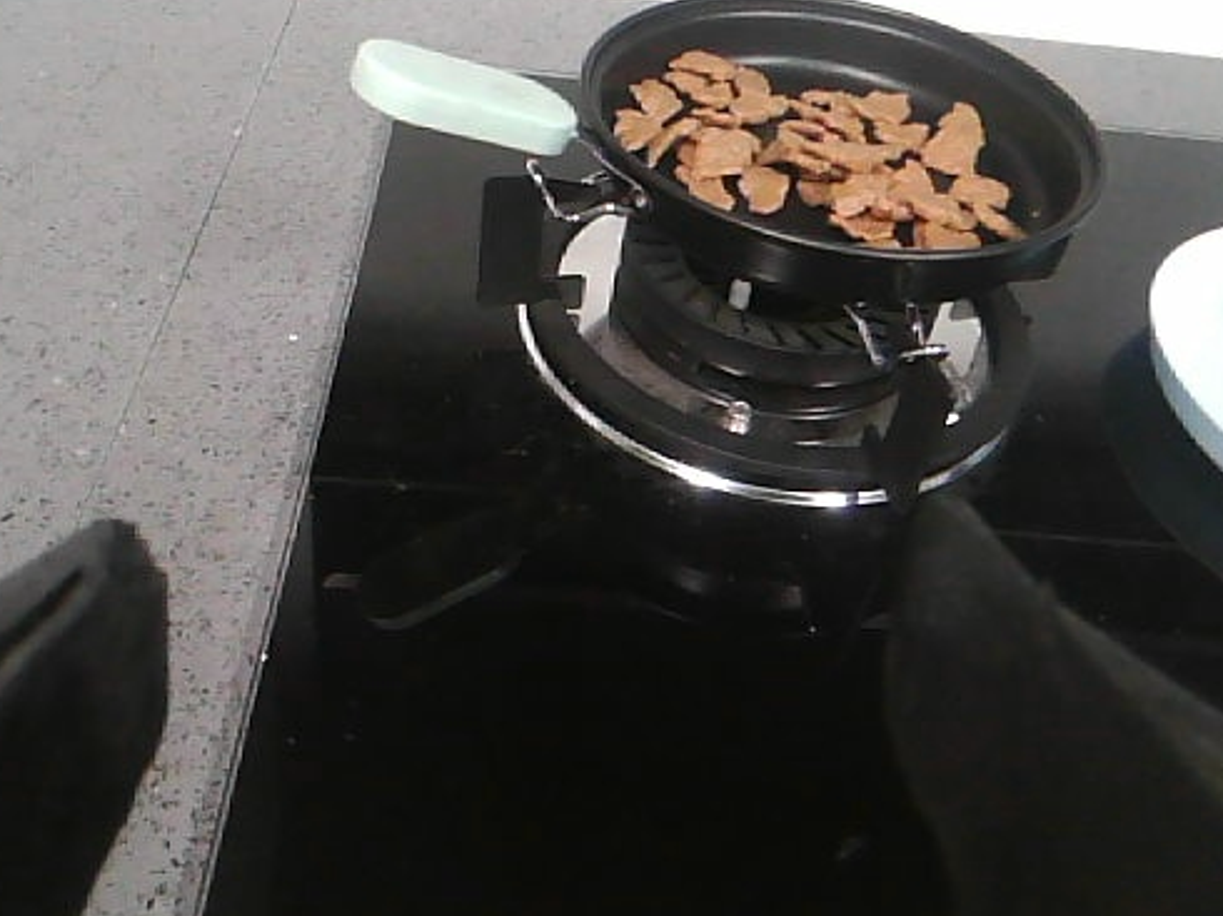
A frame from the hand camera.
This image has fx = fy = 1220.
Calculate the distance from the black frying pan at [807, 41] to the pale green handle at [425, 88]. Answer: 195 mm
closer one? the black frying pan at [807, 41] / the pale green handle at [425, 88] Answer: The pale green handle
